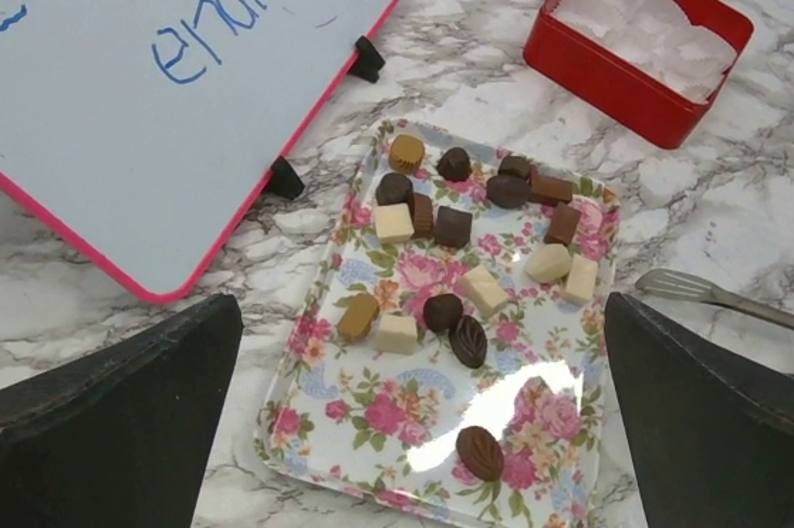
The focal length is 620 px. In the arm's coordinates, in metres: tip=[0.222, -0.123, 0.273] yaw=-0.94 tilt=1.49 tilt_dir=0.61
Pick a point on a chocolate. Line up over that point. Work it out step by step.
Chocolate: at (480, 452)
Spot straight below the gripper: (343, 514)
Offset right in the picture ≈ 0.080 m
Offset up in the picture ≈ 0.035 m
Picture right, in the arm's axes = (cos(yaw), sin(yaw)) = (cos(-0.94), sin(-0.94)) = (0.590, -0.808)
Picture up, in the arm's axes = (-sin(yaw), cos(yaw)) = (0.808, 0.590)
Move = offset right × picture right + offset up × picture up = 0.080 × (0.590, -0.808) + 0.035 × (0.808, 0.590) = (0.075, -0.044) m
New position = tip + move = (0.222, -0.123) + (0.075, -0.044) = (0.297, -0.167) m
Distance to move = √(0.075² + (-0.044)²) = 0.087 m
Already lined up (within 0.02 m)? 0.087 ≥ 0.02, so no
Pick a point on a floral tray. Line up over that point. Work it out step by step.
Floral tray: at (367, 412)
Spot straight below the gripper: (343, 514)
Offset right in the picture ≈ 0.010 m
Offset up in the picture ≈ 0.061 m
Picture right, in the arm's axes = (cos(yaw), sin(yaw)) = (cos(-0.94), sin(-0.94)) = (0.590, -0.808)
Picture up, in the arm's axes = (-sin(yaw), cos(yaw)) = (0.808, 0.590)
Move = offset right × picture right + offset up × picture up = 0.010 × (0.590, -0.808) + 0.061 × (0.808, 0.590) = (0.055, 0.028) m
New position = tip + move = (0.222, -0.123) + (0.055, 0.028) = (0.277, -0.095) m
Distance to move = √(0.055² + 0.028²) = 0.062 m
Already lined up (within 0.02 m)? 0.062 ≥ 0.02, so no
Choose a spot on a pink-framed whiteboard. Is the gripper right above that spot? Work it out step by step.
Pink-framed whiteboard: at (104, 26)
Spot straight below the gripper: (343, 514)
Offset right in the picture ≈ -0.167 m
Offset up in the picture ≈ 0.232 m
Picture right, in the arm's axes = (cos(yaw), sin(yaw)) = (cos(-0.94), sin(-0.94)) = (0.590, -0.808)
Picture up, in the arm's axes = (-sin(yaw), cos(yaw)) = (0.808, 0.590)
Move = offset right × picture right + offset up × picture up = -0.167 × (0.590, -0.808) + 0.232 × (0.808, 0.590) = (0.089, 0.272) m
New position = tip + move = (0.222, -0.123) + (0.089, 0.272) = (0.311, 0.149) m
Distance to move = √(0.089² + 0.272²) = 0.286 m
Lined up (within 0.02 m)? 0.286 ≥ 0.02, so no
